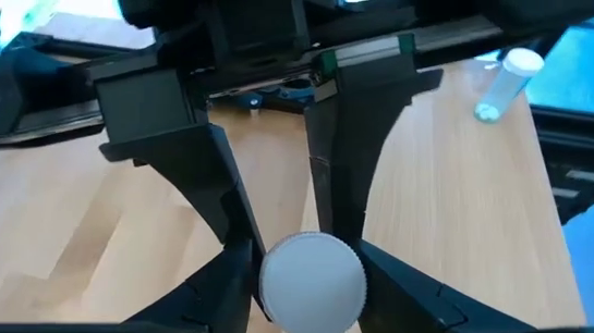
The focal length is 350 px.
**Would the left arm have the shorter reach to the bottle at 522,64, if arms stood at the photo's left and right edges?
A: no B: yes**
A

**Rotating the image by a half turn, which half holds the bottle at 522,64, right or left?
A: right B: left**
B

